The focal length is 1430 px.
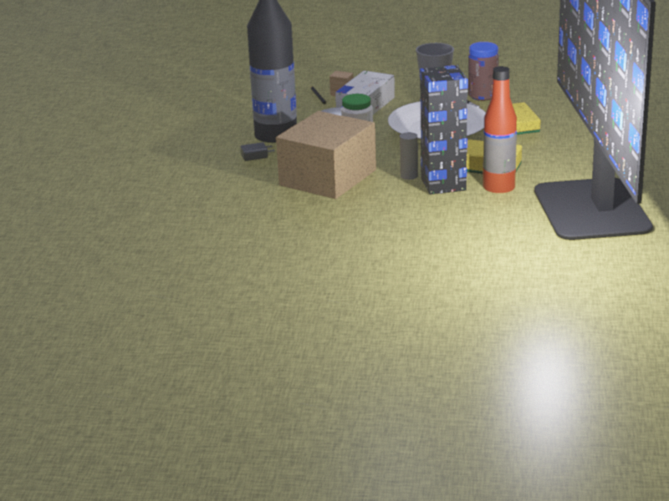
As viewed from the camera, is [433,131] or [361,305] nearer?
[361,305]

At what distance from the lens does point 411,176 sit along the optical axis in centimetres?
268.2

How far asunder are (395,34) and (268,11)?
0.709m

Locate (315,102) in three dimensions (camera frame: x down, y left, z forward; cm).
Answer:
(-31.7, 4.0, 304.5)

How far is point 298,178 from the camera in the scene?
2650 mm

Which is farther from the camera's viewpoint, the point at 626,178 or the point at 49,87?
the point at 49,87

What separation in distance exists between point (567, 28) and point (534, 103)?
41.0 centimetres

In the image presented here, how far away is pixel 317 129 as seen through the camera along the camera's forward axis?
8.737 feet

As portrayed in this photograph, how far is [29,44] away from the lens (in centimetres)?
343.9

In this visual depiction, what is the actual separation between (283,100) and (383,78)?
0.288 metres

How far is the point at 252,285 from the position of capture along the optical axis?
234.9 cm

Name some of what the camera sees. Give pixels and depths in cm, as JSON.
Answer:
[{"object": "box", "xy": [443, 129], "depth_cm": 256.7}, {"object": "plug", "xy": [255, 151], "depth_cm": 278.0}]

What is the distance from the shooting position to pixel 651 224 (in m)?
2.466

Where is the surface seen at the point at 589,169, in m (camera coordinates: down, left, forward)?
(-0.152, -0.481, 2.694)

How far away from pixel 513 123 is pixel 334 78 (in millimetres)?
601

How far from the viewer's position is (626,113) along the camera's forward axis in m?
2.257

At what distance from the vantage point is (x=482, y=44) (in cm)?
299.7

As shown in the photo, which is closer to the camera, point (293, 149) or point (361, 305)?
point (361, 305)
